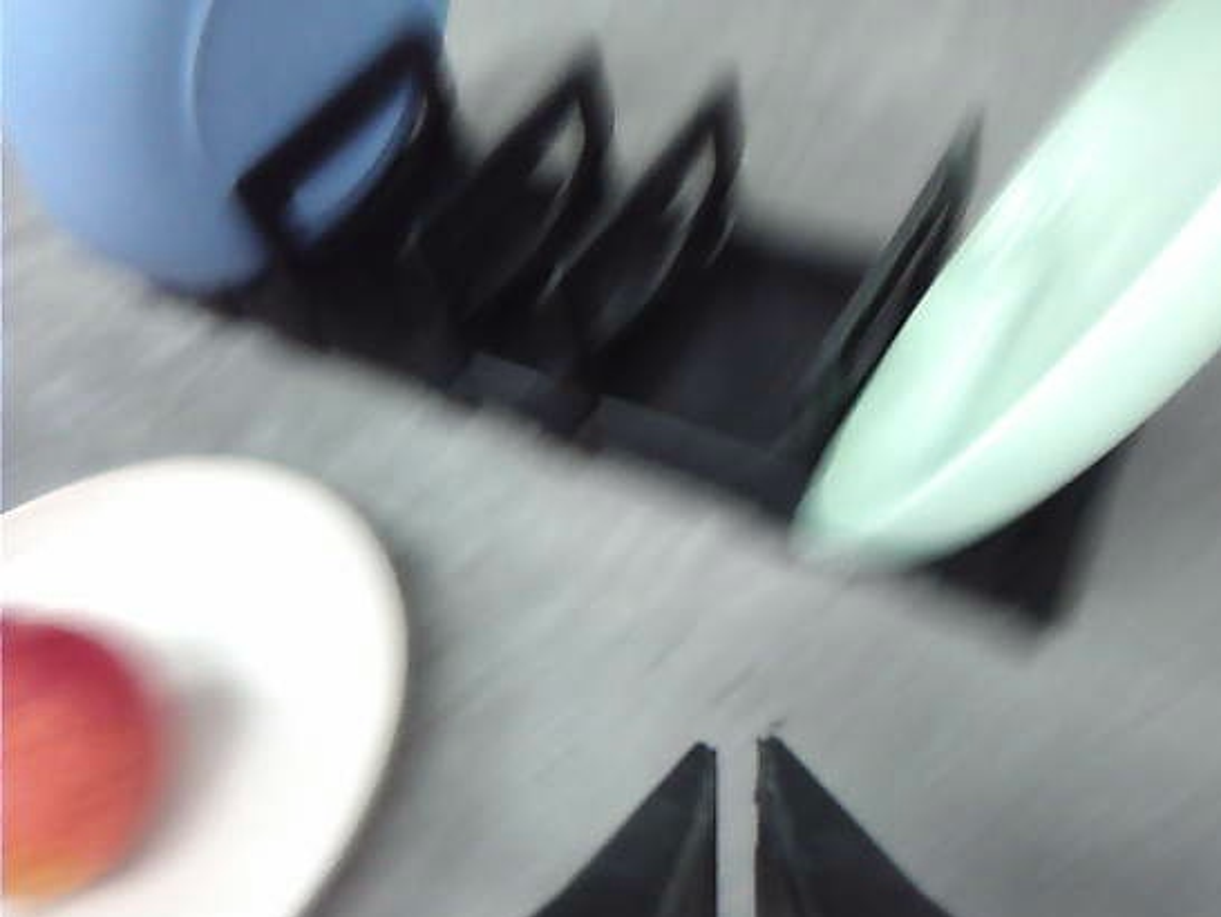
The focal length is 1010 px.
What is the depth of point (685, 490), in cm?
35.1
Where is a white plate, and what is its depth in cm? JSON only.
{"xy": [231, 569], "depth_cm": 34.3}
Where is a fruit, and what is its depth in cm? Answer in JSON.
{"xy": [81, 739], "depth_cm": 25.9}
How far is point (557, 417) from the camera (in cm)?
36.4
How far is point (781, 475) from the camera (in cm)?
31.3
